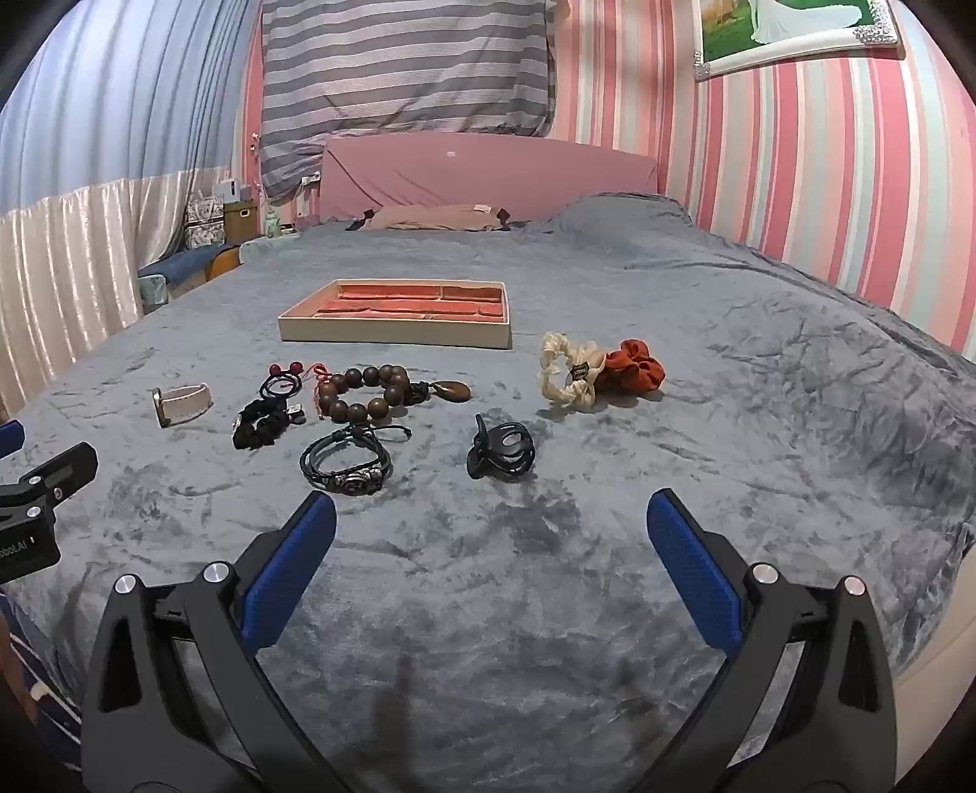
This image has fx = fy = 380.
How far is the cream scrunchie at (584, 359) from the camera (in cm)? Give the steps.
Actual size ≈ 6.2 cm
Edge pixels: (561, 405), (575, 345)
Size in pixels = √((575 - 561)² + (405 - 345)²) = 62 px
Distance from the camera = focal length · actual size / size in pixels = 380 · 6.2 / 62 = 38.0 cm
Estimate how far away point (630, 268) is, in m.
0.970
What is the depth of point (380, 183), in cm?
186.0
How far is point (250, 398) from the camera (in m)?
0.355
